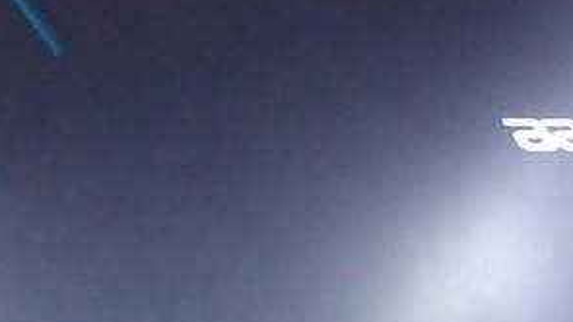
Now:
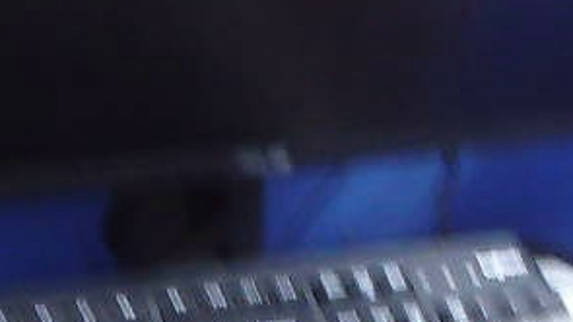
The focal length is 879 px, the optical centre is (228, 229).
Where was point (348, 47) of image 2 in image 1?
out of view
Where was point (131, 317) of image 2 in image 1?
out of view
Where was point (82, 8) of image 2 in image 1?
out of view
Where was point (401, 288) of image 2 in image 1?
out of view
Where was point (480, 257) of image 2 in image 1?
out of view
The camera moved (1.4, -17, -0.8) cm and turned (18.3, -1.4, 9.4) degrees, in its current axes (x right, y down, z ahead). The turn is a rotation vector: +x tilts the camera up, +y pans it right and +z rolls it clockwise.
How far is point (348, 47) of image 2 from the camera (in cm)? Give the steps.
In image 1: out of view, so can't triangulate
Depth by eye ≈ 38.5 cm
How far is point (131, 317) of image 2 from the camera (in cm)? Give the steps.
In image 1: out of view, so can't triangulate
Depth by eye ≈ 41.3 cm
